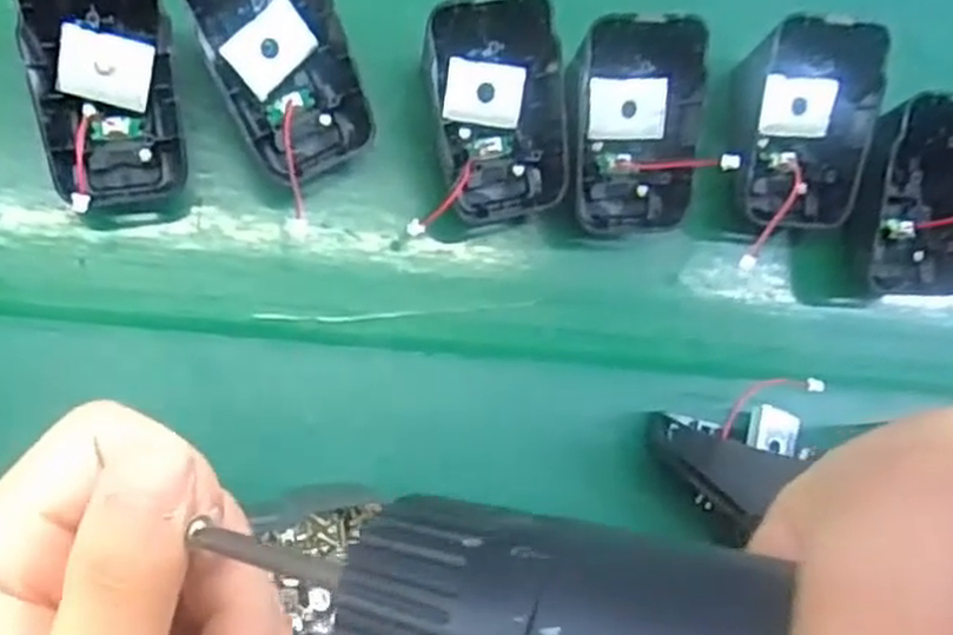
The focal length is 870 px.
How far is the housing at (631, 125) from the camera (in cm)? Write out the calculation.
Opposite edges: (636, 14), (636, 233)
Actual size ≈ 7.7 cm
Size in the image = 233 − 14 = 219 px
Depth = focal length × actual size / size in the image = 870 × 7.7 / 219 = 30.6 cm
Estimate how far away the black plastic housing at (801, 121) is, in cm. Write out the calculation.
Opposite edges: (811, 14), (811, 229)
Actual size ≈ 7.8 cm
Size in the image = 229 − 14 = 215 px
Depth = focal length × actual size / size in the image = 870 × 7.8 / 215 = 31.6 cm
